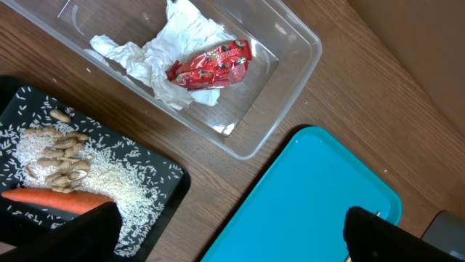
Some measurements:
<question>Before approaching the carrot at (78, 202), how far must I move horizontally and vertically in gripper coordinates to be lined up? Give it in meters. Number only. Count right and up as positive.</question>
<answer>[-0.214, -0.157]</answer>
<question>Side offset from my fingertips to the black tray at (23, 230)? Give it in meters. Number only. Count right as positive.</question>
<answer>-0.290</answer>
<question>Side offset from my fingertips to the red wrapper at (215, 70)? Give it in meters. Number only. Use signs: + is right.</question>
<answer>-0.024</answer>
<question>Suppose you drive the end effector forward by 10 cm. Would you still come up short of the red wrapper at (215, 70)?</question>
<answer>yep</answer>
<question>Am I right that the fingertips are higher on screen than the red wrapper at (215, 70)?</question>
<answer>nope</answer>
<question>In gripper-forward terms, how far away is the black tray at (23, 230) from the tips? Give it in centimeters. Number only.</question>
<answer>15.8</answer>
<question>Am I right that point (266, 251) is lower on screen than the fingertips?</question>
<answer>yep</answer>
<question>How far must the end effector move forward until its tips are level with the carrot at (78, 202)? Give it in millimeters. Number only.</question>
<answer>174</answer>
